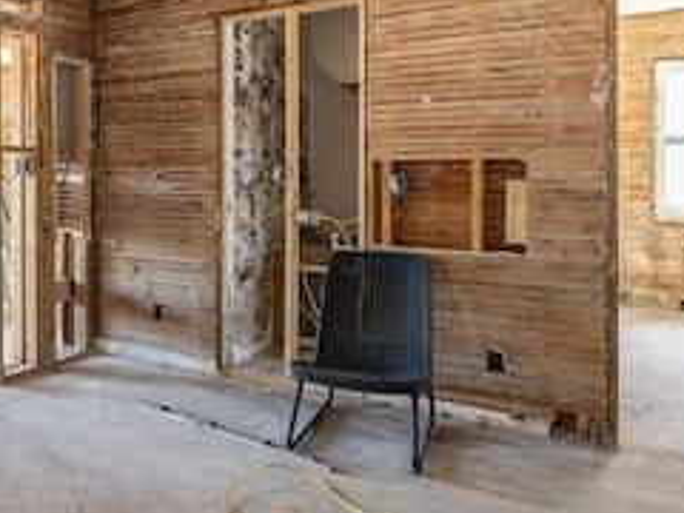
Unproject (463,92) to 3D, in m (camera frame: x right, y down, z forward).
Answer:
(0.57, -0.87, 4.00)

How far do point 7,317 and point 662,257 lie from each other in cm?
581

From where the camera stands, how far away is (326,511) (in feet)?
9.95

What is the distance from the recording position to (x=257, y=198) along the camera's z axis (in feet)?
16.3

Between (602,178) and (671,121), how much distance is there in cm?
409

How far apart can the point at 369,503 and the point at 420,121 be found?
196 centimetres

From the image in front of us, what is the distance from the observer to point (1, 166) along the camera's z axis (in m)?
4.16

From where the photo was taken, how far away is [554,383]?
4.04 m

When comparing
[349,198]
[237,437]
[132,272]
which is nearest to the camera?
[237,437]

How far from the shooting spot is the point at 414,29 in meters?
4.03

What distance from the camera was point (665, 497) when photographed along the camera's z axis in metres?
3.55

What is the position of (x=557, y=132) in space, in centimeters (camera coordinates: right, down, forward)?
(97, -63, 389)

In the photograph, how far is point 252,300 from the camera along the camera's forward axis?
5.07 meters

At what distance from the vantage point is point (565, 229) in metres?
3.95

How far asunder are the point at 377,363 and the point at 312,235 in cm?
182

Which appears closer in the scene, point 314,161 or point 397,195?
point 397,195

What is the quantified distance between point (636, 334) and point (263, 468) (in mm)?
4115

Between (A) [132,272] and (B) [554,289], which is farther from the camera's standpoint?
(A) [132,272]

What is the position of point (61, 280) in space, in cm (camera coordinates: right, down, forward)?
(-197, 19, 479)

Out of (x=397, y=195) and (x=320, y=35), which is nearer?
(x=397, y=195)

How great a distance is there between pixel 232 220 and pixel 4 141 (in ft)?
5.44

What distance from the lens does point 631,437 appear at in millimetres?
4226

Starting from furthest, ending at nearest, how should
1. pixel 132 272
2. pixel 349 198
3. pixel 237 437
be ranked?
pixel 349 198, pixel 132 272, pixel 237 437
